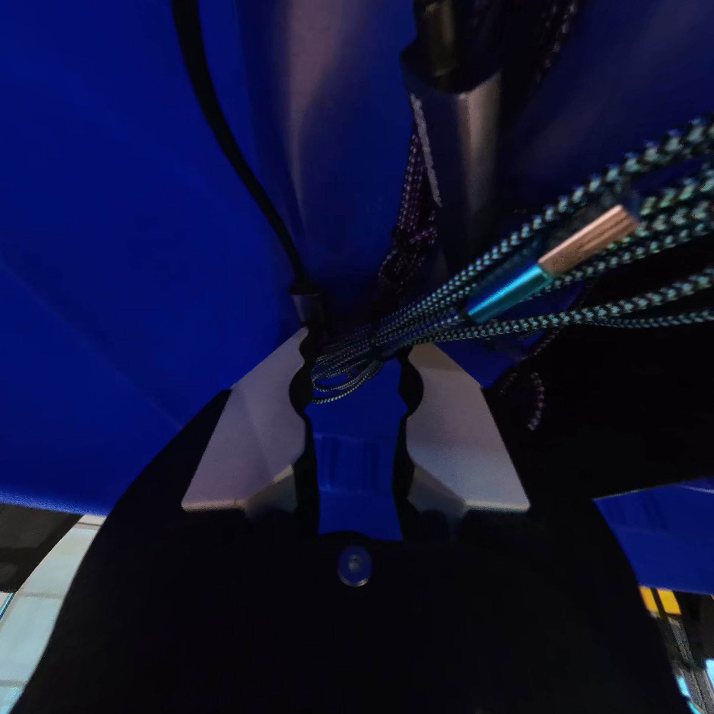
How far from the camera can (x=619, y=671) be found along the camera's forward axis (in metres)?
0.04

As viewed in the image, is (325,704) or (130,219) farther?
(130,219)

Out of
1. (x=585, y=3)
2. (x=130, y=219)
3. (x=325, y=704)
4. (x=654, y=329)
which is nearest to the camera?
(x=325, y=704)

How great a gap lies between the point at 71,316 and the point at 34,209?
53 mm

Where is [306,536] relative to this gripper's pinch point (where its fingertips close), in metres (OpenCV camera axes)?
(-0.023, 0.097, -0.016)

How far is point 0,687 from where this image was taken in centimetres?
289.7

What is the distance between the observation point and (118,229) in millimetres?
112

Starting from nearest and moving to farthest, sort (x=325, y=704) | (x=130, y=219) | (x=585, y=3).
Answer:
(x=325, y=704)
(x=585, y=3)
(x=130, y=219)

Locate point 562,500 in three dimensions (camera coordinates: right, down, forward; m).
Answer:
(0.043, 0.030, 0.062)

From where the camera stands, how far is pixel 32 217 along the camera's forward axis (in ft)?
0.36

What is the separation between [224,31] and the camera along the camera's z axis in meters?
0.07

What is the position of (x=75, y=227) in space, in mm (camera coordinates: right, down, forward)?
(-97, -45, 104)

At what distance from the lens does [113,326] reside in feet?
0.32

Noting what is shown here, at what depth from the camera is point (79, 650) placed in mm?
43

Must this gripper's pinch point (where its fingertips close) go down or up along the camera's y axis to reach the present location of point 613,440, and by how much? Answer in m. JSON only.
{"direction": "down", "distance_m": 0.041}

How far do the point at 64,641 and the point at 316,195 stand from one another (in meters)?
0.12

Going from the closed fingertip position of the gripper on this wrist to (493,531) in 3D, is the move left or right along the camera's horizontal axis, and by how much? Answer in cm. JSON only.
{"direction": "right", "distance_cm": 2.6}

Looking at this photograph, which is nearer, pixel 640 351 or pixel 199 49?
pixel 199 49

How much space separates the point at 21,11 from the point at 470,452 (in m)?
0.15

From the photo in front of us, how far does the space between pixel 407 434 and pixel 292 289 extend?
77mm

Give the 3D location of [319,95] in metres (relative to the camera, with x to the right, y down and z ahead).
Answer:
(-0.010, -0.070, 0.080)

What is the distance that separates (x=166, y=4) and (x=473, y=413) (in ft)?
0.41

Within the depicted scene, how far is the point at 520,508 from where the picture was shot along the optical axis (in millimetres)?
61

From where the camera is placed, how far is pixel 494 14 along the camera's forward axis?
60 mm

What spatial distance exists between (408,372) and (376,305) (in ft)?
0.12

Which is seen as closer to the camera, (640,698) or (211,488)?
(640,698)

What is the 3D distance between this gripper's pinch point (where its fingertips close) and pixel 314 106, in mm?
88
